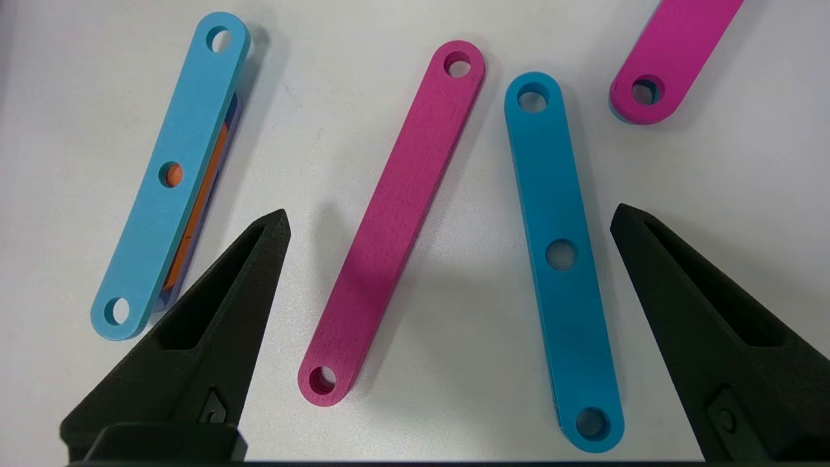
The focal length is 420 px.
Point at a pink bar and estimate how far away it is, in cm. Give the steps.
Pixel: (445, 98)
Edges: (314, 403), (469, 43)
Apparent span = √((469 − 314)² + (403 − 43)²) = 392 px
Actual span ≈ 12.7 cm
Depth = focal length × actual span / apparent span = 420 × 12.7 / 392 = 13.6 cm
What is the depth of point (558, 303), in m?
0.126
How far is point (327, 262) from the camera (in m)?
0.146
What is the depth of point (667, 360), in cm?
9.7
